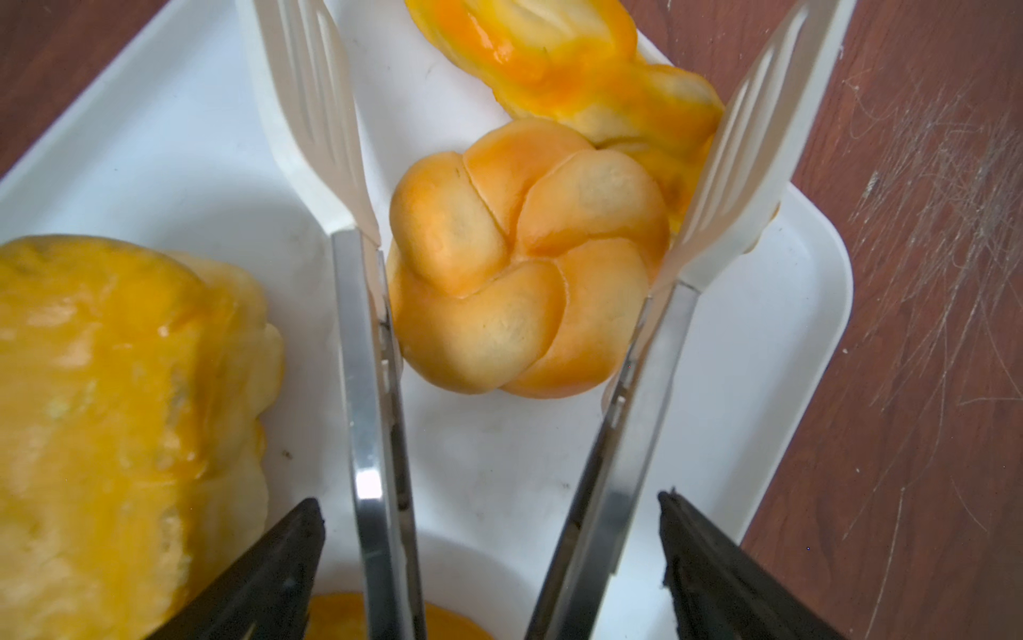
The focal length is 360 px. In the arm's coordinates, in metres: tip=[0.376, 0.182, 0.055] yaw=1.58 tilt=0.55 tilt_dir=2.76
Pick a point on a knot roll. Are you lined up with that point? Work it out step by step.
Knot roll: pixel (526, 278)
Spot straight below the gripper: (472, 464)
Error right in the picture ~ 0.012 m
Error up in the picture ~ 0.061 m
Picture right, in the arm's axes = (cos(yaw), sin(yaw)) = (cos(1.58), sin(1.58)) = (-0.009, 1.000)
Picture up, in the arm's axes = (-sin(yaw), cos(yaw)) = (-1.000, -0.009)
Move = error right * picture right + error up * picture up = 0.012 * (-0.009, 1.000) + 0.061 * (-1.000, -0.009) = (-0.061, 0.011) m
New position = tip + move = (0.376, 0.182) + (-0.061, 0.011) = (0.315, 0.193) m
Distance to move = sqrt((-0.061)**2 + 0.011**2) = 0.062 m
Lined up (within 0.02 m)? 0.062 >= 0.02, so no
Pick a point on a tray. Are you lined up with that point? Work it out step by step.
Tray: pixel (165, 139)
Spot straight below the gripper: (472, 464)
Error right in the picture ~ -0.100 m
Error up in the picture ~ 0.103 m
Picture right, in the arm's axes = (cos(yaw), sin(yaw)) = (cos(1.58), sin(1.58)) = (-0.009, 1.000)
Picture up, in the arm's axes = (-sin(yaw), cos(yaw)) = (-1.000, -0.009)
Move = error right * picture right + error up * picture up = -0.100 * (-0.009, 1.000) + 0.103 * (-1.000, -0.009) = (-0.102, -0.101) m
New position = tip + move = (0.376, 0.182) + (-0.102, -0.101) = (0.274, 0.081) m
Distance to move = sqrt((-0.102)**2 + (-0.101)**2) = 0.144 m
Lined up (within 0.02 m)? 0.144 >= 0.02, so no
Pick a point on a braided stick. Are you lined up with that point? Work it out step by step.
Braided stick: pixel (565, 72)
Spot straight below the gripper: (472, 464)
Error right in the picture ~ 0.026 m
Error up in the picture ~ 0.126 m
Picture right, in the arm's axes = (cos(yaw), sin(yaw)) = (cos(1.58), sin(1.58)) = (-0.009, 1.000)
Picture up, in the arm's axes = (-sin(yaw), cos(yaw)) = (-1.000, -0.009)
Move = error right * picture right + error up * picture up = 0.026 * (-0.009, 1.000) + 0.126 * (-1.000, -0.009) = (-0.126, 0.025) m
New position = tip + move = (0.376, 0.182) + (-0.126, 0.025) = (0.250, 0.207) m
Distance to move = sqrt((-0.126)**2 + 0.025**2) = 0.128 m
Lined up (within 0.02 m)? 0.128 >= 0.02, so no
